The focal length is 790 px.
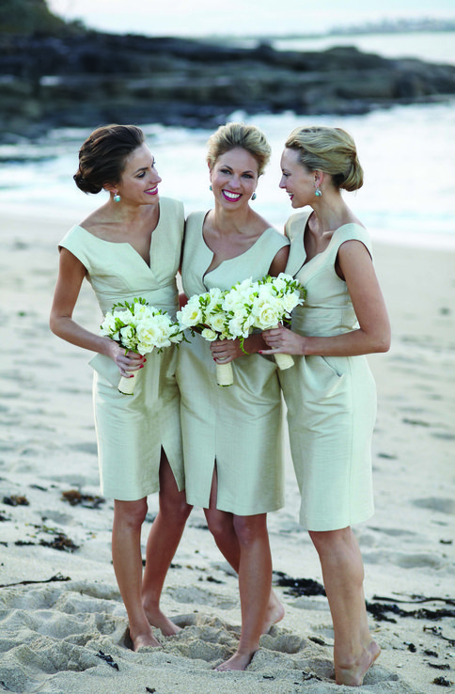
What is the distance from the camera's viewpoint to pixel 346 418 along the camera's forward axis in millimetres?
3541

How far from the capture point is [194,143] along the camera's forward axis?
28969 mm

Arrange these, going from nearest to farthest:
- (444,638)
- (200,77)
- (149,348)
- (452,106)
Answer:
(149,348) → (444,638) → (452,106) → (200,77)

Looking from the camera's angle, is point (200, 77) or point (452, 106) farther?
point (200, 77)

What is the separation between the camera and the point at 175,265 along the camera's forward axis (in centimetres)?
392

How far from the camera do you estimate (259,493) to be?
3795 millimetres

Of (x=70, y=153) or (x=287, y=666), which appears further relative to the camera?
(x=70, y=153)

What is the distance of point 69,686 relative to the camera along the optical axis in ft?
10.3

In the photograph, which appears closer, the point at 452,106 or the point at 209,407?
the point at 209,407

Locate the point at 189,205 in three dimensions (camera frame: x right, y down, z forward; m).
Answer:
(-0.80, -2.97, 16.53)

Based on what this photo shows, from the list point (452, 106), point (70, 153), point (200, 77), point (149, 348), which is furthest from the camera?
point (200, 77)

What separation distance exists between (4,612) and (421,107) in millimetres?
37582

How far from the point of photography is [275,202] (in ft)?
52.9

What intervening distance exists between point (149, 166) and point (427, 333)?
19.9 ft

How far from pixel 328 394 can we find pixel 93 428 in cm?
330

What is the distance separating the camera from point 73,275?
3758 mm

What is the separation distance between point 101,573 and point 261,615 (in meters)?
1.07

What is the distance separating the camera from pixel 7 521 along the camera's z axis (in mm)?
4695

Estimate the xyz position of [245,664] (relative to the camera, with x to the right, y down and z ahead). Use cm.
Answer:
(9, 147, 366)

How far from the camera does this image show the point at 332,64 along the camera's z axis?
47.4 m

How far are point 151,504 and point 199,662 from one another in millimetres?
1945

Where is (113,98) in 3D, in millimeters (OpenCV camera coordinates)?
(-5624, -12243, 38812)

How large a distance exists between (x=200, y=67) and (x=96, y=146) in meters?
45.0
